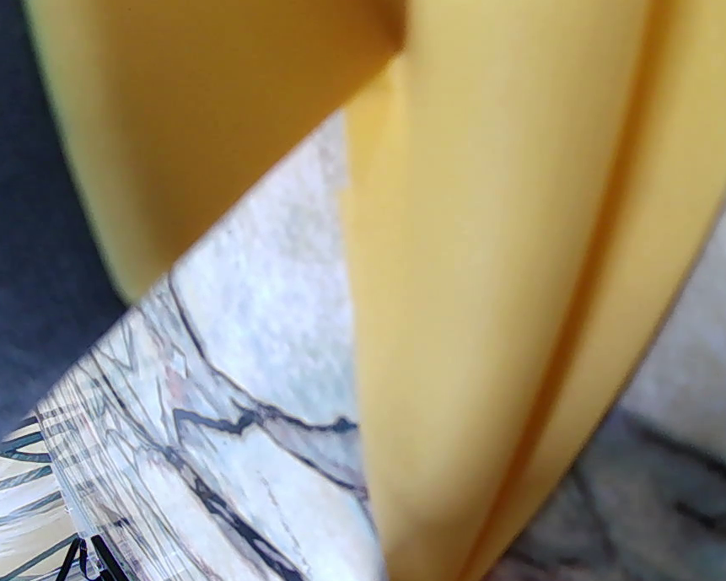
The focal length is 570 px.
Where along the depth axis is pixel (212, 436), counting from the camera? -> 13.0 cm
Which object, pixel (294, 395) or pixel (551, 496), has more distance to the camera? -> Pixel (294, 395)
Pixel (266, 346) — depth? -> 9.7 cm
